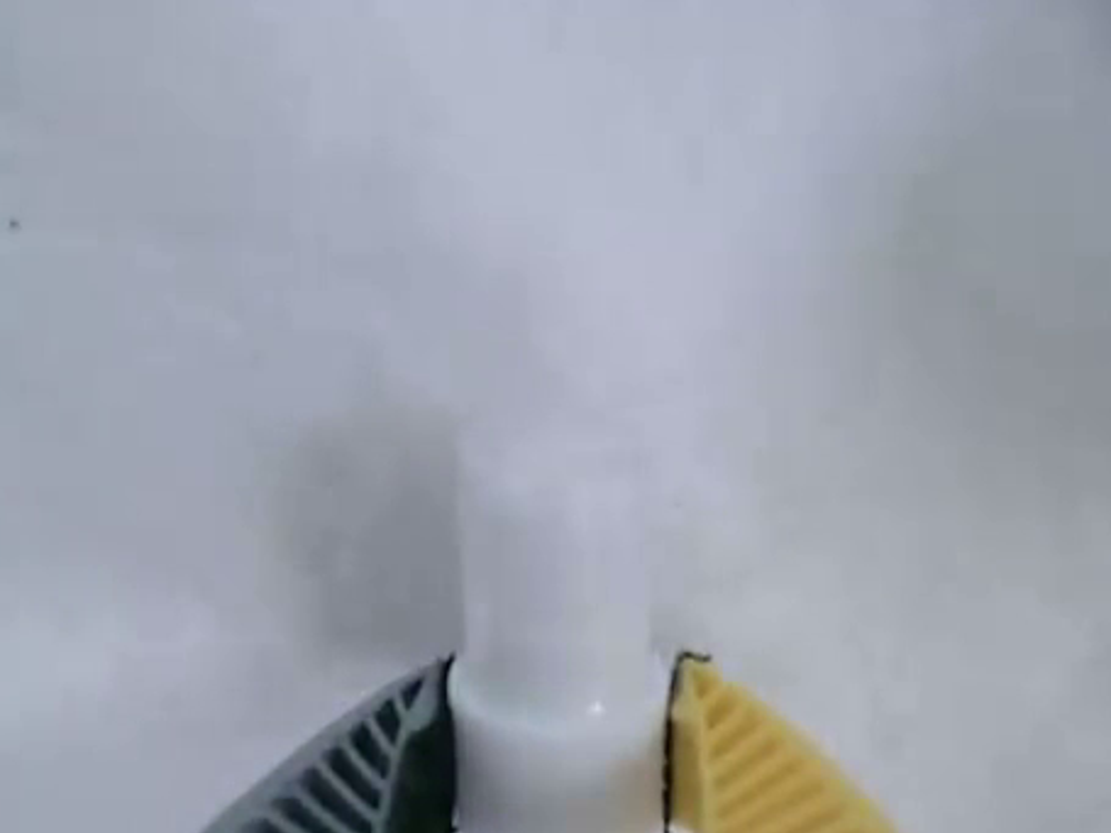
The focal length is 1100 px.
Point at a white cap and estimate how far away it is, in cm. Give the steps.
Pixel: (557, 685)
Opposite edges: (460, 653), (650, 653)
Size in pixels = 650 - 460 = 190 px
Physical size: about 2.0 cm
Distance from the camera = focal length * physical size / size in pixels = 1100 * 2.0 / 190 = 11.6 cm
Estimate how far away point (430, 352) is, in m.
0.124
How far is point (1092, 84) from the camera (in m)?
0.124
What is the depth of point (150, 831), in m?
0.132
